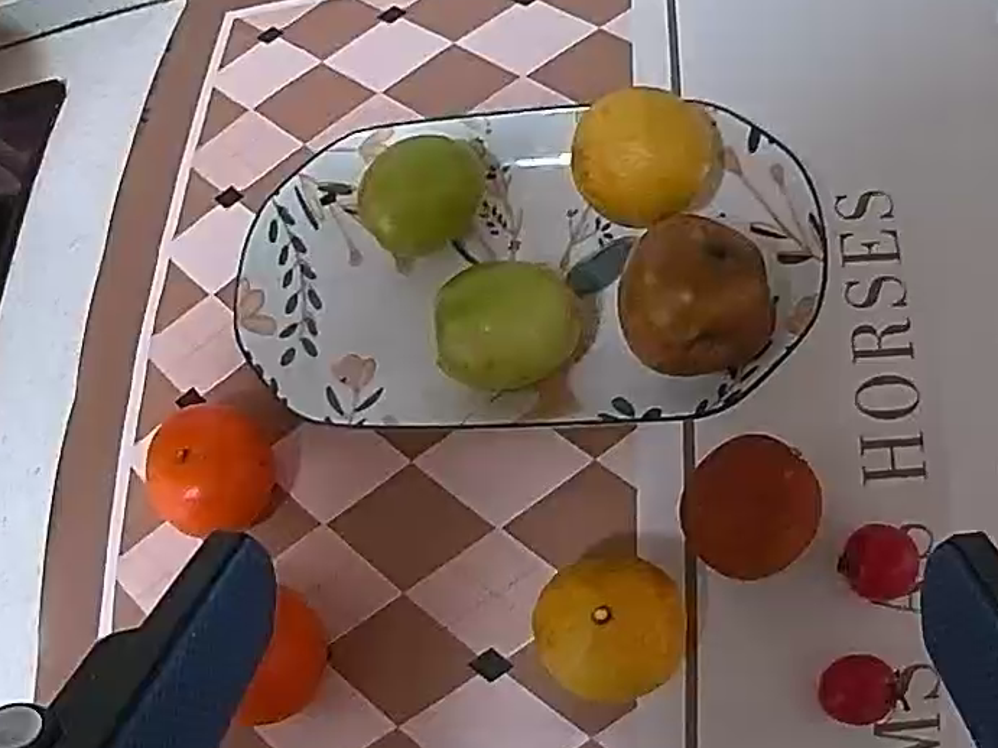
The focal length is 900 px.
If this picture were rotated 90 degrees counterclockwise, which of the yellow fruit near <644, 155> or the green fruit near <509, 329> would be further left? the yellow fruit
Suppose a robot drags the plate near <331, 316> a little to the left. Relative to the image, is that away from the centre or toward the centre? away from the centre
